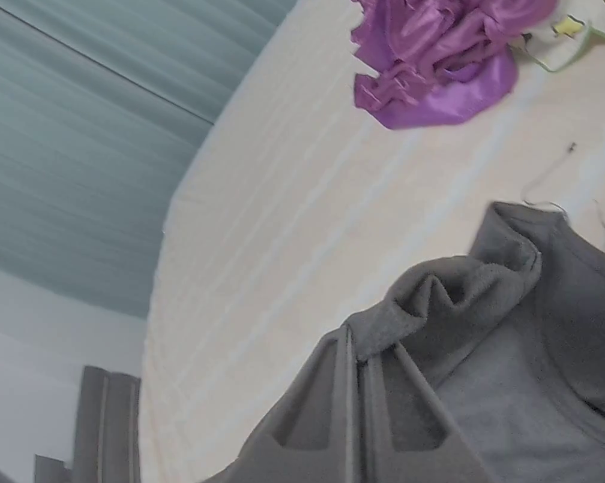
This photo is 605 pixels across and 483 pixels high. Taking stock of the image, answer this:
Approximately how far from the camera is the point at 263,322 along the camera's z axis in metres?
0.38

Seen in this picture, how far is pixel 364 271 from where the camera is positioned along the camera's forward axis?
26.7 cm

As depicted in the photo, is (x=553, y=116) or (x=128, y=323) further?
(x=128, y=323)

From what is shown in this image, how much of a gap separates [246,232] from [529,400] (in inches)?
17.19

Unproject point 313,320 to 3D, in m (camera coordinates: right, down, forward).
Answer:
(0.010, 0.076, 0.304)

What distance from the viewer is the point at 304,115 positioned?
0.48 metres

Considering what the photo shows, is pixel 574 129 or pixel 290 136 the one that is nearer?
pixel 574 129

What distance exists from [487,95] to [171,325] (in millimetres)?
739

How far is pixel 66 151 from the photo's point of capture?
1.43 meters

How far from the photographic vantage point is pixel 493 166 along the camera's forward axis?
0.617ft

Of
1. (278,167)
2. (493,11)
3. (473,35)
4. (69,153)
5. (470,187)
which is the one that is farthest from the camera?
(69,153)

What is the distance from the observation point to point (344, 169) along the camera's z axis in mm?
337

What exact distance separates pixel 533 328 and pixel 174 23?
1.61 m

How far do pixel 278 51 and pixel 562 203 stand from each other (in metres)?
0.89

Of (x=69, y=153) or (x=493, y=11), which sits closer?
(x=493, y=11)

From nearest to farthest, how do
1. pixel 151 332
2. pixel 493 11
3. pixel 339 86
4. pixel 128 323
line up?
pixel 493 11
pixel 339 86
pixel 151 332
pixel 128 323

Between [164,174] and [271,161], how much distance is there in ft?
4.40

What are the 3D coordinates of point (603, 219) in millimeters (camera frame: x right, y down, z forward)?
(160, -3, 122)

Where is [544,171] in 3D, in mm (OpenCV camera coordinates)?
(151, -38, 156)

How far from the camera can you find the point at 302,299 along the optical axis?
32.8cm

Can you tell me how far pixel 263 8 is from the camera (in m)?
1.19

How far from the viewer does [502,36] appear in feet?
0.48

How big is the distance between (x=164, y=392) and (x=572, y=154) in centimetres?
74.3
